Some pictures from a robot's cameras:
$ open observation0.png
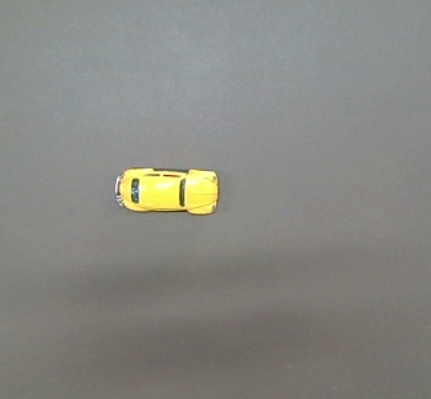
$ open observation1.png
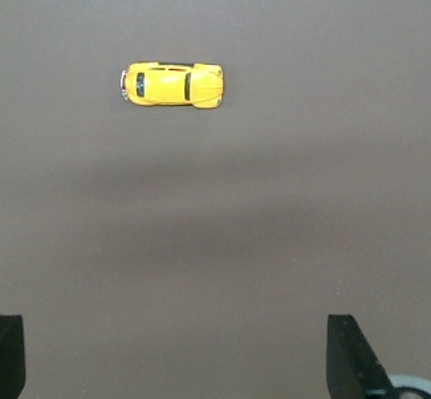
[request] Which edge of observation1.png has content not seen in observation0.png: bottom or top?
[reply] Bottom
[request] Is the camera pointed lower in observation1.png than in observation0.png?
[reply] Yes
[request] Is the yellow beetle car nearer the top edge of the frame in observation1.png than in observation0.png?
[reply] Yes
